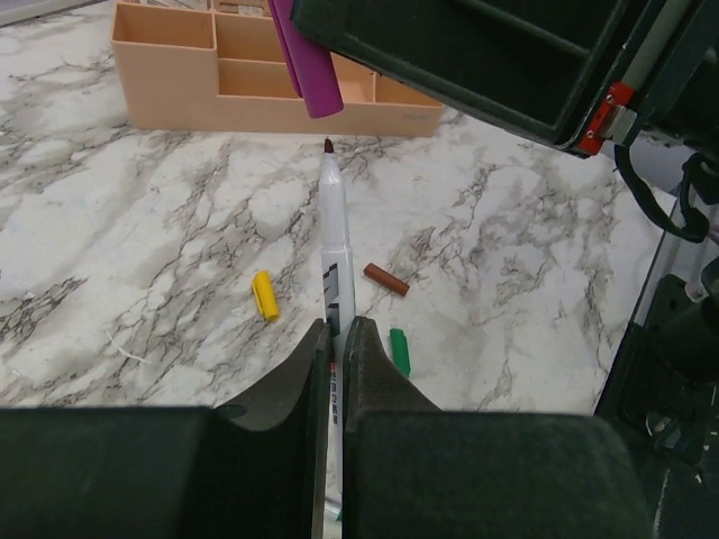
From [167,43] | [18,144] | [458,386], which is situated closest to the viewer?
[458,386]

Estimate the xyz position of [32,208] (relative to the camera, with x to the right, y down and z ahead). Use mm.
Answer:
(-271, -55, 356)

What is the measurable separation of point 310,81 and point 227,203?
0.299 meters

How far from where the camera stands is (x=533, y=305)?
41.3cm

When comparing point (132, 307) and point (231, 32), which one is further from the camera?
point (231, 32)

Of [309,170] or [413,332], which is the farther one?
[309,170]

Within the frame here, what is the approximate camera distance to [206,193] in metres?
0.404

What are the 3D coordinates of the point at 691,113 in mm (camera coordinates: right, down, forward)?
(112, -55, 149)

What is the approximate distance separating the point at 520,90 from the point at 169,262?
1.014ft

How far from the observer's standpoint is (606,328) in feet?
1.371

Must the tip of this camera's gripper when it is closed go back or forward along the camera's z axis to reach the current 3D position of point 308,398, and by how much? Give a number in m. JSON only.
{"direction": "back", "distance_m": 0.066}

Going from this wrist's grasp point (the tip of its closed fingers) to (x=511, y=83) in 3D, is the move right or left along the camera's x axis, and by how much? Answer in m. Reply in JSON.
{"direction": "right", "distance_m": 0.050}

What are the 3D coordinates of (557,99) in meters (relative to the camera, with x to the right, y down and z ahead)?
(0.056, -0.050, 0.125)

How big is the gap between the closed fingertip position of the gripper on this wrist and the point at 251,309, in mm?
216

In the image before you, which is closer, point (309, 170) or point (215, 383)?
point (215, 383)

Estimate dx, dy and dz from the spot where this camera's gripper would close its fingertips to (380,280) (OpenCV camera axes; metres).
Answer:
(0.022, -0.014, 0.235)

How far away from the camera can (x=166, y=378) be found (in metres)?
0.305

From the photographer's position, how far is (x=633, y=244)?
0.495 meters

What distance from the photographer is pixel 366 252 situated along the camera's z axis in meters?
0.406

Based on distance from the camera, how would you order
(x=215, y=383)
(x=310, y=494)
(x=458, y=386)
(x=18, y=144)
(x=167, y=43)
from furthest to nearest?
(x=167, y=43) > (x=18, y=144) > (x=458, y=386) > (x=215, y=383) > (x=310, y=494)

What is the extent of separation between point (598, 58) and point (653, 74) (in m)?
0.016

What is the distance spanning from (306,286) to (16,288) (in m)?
0.212

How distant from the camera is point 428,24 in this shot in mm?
119

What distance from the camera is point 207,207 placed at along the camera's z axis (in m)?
0.396

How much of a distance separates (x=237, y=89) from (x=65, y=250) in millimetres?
226

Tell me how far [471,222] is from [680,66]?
0.340 meters

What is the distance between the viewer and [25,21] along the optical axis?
0.484m
